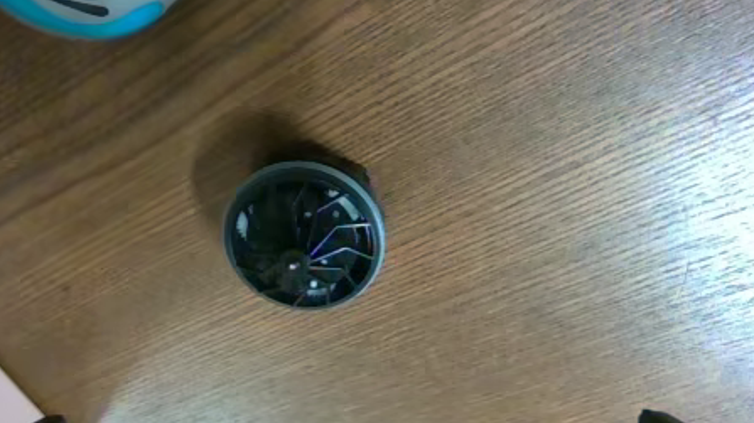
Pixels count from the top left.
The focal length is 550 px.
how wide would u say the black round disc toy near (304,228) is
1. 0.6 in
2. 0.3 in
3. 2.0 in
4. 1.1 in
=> 3
